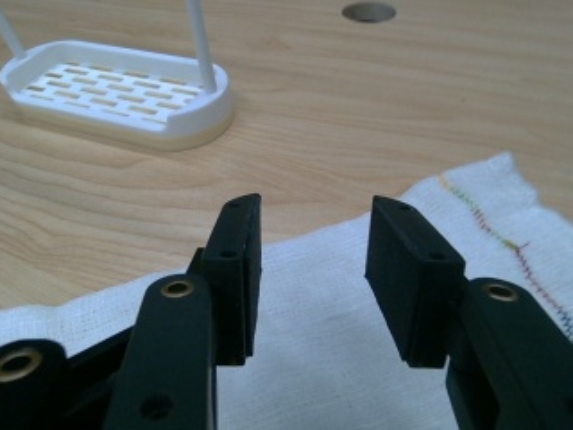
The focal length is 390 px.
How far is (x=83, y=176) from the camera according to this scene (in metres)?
0.223

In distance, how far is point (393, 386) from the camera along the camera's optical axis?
0.457 ft

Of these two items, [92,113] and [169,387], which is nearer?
[169,387]

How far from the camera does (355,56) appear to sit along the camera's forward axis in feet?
0.995

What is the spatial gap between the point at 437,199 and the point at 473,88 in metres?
0.129

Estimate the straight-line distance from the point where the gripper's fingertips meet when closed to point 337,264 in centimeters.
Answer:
6.5

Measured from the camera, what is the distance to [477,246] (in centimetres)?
16.9

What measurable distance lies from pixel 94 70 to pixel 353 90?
7.41 inches

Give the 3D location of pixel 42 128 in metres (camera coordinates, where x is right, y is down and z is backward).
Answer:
(-0.163, -0.058, -0.257)

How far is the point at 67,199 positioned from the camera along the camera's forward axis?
0.690ft

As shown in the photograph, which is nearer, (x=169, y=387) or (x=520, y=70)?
(x=169, y=387)

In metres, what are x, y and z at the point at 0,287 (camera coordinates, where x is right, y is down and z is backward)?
(-0.130, 0.033, -0.175)

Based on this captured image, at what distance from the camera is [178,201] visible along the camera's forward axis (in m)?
0.206

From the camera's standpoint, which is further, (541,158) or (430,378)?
(541,158)

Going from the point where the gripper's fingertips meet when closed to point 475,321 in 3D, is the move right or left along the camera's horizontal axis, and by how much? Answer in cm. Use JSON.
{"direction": "right", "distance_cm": 2.3}

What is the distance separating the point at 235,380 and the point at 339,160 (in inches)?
5.13

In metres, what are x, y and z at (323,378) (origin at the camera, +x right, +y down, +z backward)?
(0.013, 0.060, -0.142)

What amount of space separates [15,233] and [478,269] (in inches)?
8.72

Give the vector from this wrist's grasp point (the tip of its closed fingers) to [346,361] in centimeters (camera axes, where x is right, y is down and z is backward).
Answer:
(1.4, 4.8, -3.4)

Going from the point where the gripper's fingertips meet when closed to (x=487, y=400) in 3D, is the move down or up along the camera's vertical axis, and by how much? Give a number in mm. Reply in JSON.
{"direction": "down", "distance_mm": 23}

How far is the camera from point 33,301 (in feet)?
0.555

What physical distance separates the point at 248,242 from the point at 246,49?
27.7cm

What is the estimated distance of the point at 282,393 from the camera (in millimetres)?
139

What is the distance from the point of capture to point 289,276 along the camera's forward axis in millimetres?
171

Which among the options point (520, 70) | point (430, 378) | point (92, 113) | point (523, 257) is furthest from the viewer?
point (520, 70)

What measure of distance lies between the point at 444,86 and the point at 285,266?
0.182 meters

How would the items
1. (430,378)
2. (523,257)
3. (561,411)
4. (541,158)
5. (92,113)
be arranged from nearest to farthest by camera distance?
(561,411), (430,378), (523,257), (541,158), (92,113)
